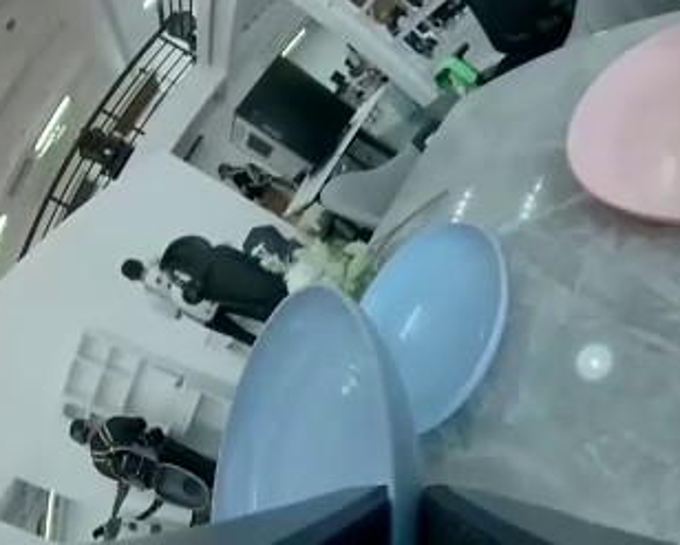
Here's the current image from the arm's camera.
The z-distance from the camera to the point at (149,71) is 185.0 in.
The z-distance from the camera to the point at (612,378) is 6.2 in.
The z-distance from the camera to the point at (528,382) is 8.3 in.
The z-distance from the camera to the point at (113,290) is 125.0 in.
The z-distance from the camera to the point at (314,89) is 61.4 in.
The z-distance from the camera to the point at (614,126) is 9.0 in.
